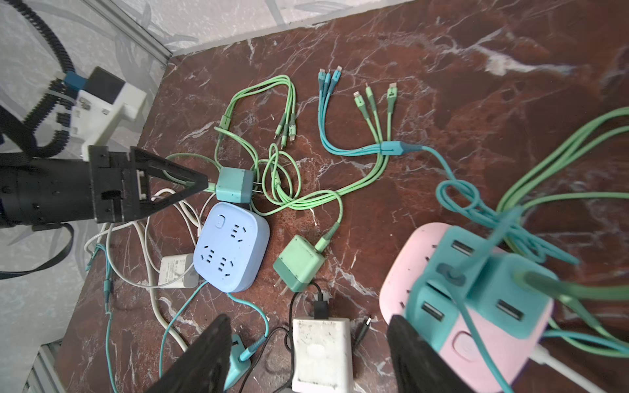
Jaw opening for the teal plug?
4.7 centimetres
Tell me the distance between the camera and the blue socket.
28.3 centimetres
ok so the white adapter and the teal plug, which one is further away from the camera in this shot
the teal plug
